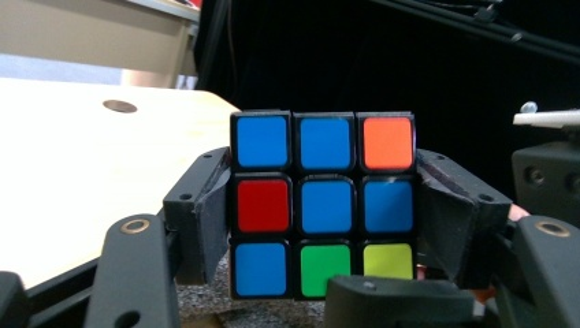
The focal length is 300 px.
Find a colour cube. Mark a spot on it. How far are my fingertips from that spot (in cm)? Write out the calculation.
Where the fingertips would meet: pixel (316, 180), depth: about 11.2 cm
Colour cube: pixel (323, 179), depth: about 9.5 cm
Forward = object depth - fingertip depth = 9.5 - 11.2 = -1.7 cm
Right of the fingertips: about 0.1 cm
Down from the fingertips: about -0.1 cm
Total distance = sqrt(forward^2 + right^2 + down^2) = sqrt((-1.7)^2 + 0.1^2 + (-0.1)^2) = 1.7 cm
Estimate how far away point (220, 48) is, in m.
1.427
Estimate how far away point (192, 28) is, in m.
1.690
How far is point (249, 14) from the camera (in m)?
1.383
